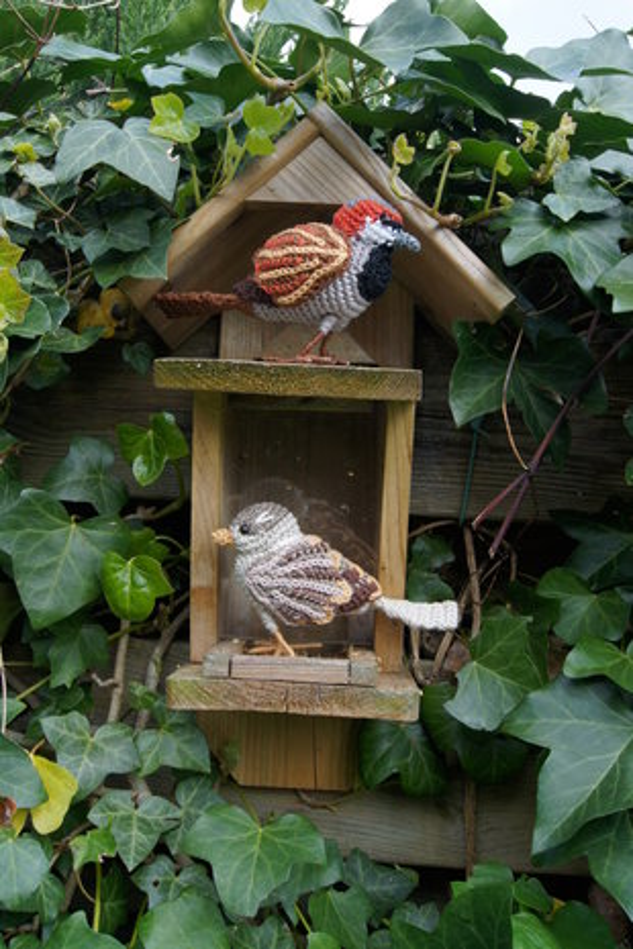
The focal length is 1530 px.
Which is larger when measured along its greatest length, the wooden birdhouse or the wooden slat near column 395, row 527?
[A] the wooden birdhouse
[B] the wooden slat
A
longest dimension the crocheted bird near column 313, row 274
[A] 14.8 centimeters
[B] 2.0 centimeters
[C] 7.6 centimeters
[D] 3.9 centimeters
A
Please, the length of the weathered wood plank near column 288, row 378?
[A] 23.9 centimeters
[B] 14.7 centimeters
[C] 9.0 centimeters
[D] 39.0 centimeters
B
